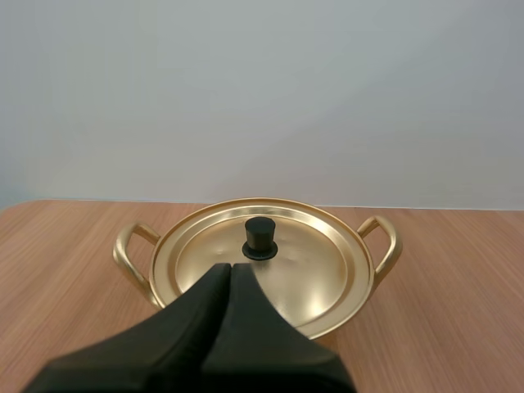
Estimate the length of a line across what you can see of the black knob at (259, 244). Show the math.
Actual span: about 3.2 cm
Edge pixels: (259, 217), (259, 260)
Apparent span = 260 - 217 = 43 px
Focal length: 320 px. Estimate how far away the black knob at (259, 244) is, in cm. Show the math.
Distance = focal length * actual span / apparent span = 320 * 3.2 / 43 = 23.8 cm
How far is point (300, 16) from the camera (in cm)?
32.9
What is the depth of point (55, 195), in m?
0.446
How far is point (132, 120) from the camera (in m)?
0.389
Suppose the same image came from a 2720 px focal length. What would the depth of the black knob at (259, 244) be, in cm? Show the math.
Distance = focal length * actual span / apparent span = 2720 * 3.2 / 43 = 202.4 cm
